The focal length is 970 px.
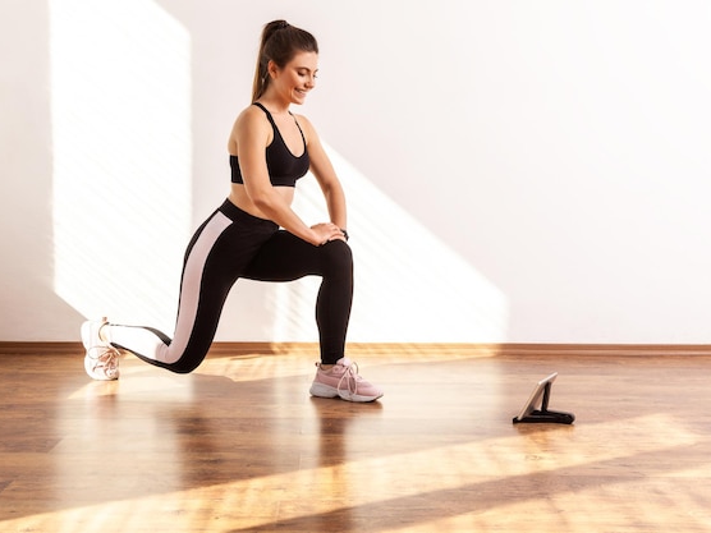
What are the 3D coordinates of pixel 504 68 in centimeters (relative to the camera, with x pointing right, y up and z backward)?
(58, 77, -379)

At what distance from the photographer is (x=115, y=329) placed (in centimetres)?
328

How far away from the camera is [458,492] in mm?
2118

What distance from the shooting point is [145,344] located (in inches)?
125

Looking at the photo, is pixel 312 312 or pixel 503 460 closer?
pixel 503 460

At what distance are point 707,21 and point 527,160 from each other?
87 cm

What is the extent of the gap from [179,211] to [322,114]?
2.23 ft

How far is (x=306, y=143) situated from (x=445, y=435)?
1.07 m

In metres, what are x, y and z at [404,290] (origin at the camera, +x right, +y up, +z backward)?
(0.20, -0.10, -3.88)

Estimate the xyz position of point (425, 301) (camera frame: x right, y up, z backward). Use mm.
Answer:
(278, -138, -3879)

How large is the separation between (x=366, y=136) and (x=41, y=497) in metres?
2.13

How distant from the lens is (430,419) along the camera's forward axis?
278cm

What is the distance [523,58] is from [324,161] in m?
1.07

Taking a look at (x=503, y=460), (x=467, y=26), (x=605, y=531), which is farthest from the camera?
(x=467, y=26)

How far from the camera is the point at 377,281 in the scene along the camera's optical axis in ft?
12.7

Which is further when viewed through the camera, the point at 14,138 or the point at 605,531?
the point at 14,138

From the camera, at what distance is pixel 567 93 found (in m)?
3.80

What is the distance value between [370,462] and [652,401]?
3.70ft

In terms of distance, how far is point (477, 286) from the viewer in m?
3.88

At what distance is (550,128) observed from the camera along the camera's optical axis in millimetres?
3820

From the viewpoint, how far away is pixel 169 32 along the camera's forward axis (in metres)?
3.75

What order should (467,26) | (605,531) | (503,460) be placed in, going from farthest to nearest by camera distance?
(467,26), (503,460), (605,531)
